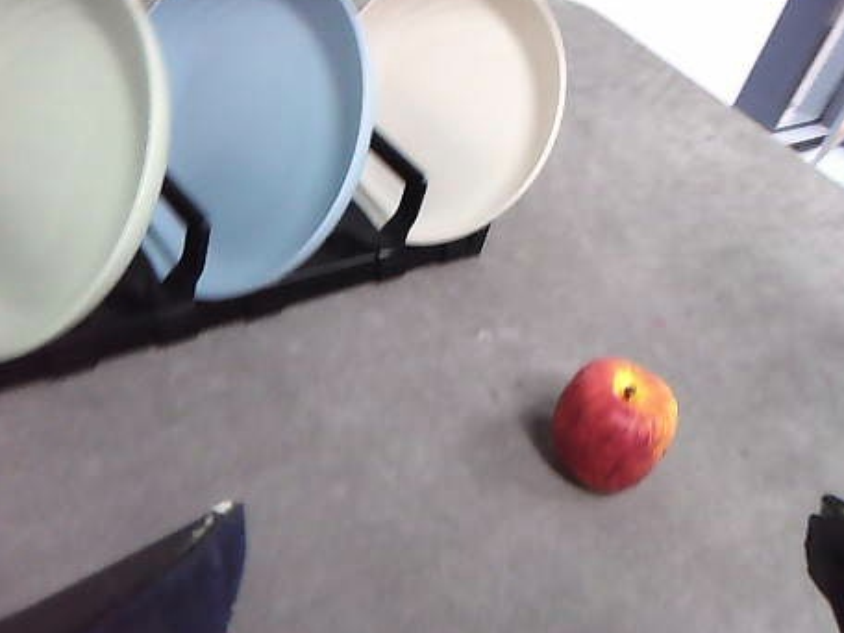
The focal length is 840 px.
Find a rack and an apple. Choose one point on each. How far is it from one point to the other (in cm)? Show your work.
Rack: pixel (145, 311), depth ≈ 46.7 cm
Apple: pixel (615, 421), depth ≈ 47.0 cm
Offset across the image ≈ 26.7 cm
Depth offset = 47.0 - 46.7 = 0.3 cm
Distance = sqrt(offset across the image^2 + depth offset^2) = sqrt(26.7^2 + 0.3^2) = 26.7 cm
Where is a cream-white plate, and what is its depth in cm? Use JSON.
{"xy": [467, 50], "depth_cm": 61.3}
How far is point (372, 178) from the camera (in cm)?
59.5
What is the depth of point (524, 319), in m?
0.609
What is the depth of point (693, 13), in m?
1.366
